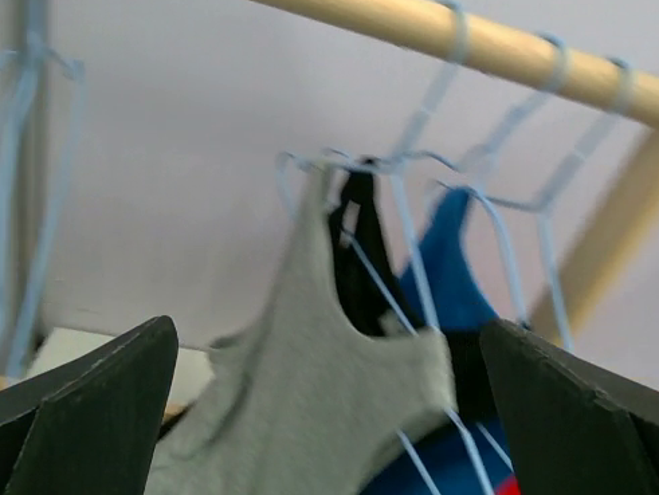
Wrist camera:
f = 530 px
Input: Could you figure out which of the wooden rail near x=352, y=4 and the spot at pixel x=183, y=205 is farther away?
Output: the spot at pixel x=183, y=205
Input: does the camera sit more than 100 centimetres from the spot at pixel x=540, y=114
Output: no
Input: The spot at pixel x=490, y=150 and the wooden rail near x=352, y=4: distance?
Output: 44.6 centimetres
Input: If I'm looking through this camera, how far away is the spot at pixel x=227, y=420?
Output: 52.4 centimetres
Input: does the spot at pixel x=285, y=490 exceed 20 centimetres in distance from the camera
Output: yes
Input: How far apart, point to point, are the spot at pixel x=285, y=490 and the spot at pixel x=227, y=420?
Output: 12.7 centimetres
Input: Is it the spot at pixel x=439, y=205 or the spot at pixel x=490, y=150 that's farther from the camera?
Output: the spot at pixel x=490, y=150
